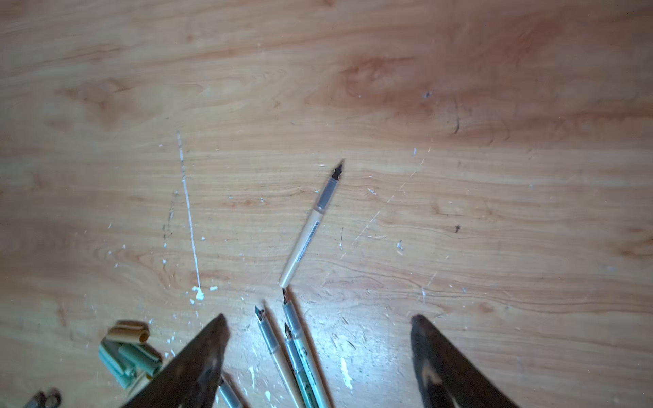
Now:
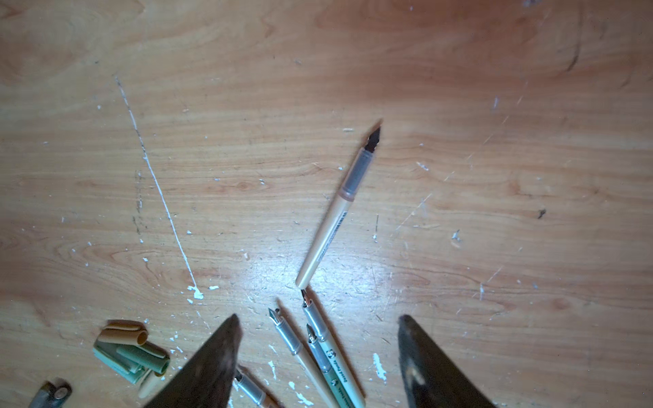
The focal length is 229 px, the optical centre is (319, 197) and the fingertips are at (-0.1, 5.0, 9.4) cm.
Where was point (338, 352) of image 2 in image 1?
[309, 354]
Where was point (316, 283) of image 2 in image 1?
[295, 285]
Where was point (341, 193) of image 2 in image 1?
[315, 208]
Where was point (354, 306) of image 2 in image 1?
[324, 308]
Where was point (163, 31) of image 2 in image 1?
[213, 102]
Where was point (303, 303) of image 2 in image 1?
[283, 302]
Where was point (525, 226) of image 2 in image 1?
[448, 238]
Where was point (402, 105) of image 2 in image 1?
[356, 150]
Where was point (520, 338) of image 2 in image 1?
[460, 341]
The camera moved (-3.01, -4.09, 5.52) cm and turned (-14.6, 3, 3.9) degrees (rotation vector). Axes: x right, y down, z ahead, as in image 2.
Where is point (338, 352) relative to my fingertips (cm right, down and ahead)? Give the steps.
Same point in image 1: (309, 354)
Lens distortion: small
With the camera's turn undone = (309, 354) rotated by (14.6, -3, -3.9) degrees = (306, 281)
Parallax in y = 281 − 352 = -71 px
Pixels from centre = 281 − 197 = 84 px
Depth = (focal length × move down − pixels from centre × move ahead) ÷ parallax = (229 × (-4.09) − 84 × 5.52) ÷ (-71) = (-936.61 − 463.68) ÷ (-71) = -1400.29 ÷ (-71) = 19.7 cm
Right of the camera ≈ 1.6 cm
Down from the camera ≈ 12.6 cm
Offset = (right, down, depth) − fingertips = (1.6, 12.6, 19.7) − (-0.1, 5.0, 9.4) = (1.7, 7.6, 10.3) cm
Would closing now pinch that exact spot? no
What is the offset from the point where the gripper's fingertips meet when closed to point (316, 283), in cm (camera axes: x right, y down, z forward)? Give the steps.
Same point in image 1: (295, 285)
Lens distortion: small
With the camera's turn undone = (295, 285) rotated by (14.6, -3, -3.9) degrees = (288, 225)
Parallax in y = 225 − 283 = -58 px
Pixels from centre = 225 − 197 = 28 px
Depth = (focal length × move down − pixels from centre × move ahead) ÷ parallax = (229 × (-4.09) − 28 × 5.52) ÷ (-58) = (-936.61 − 154.56) ÷ (-58) = -1091.17 ÷ (-58) = 18.8 cm
Right of the camera ≈ -0.2 cm
Down from the camera ≈ 6.6 cm
Offset = (right, down, depth) − fingertips = (-0.2, 6.6, 18.8) − (-0.1, 5.0, 9.4) = (-0.1, 1.6, 9.4) cm
Would closing now pinch that exact spot? no
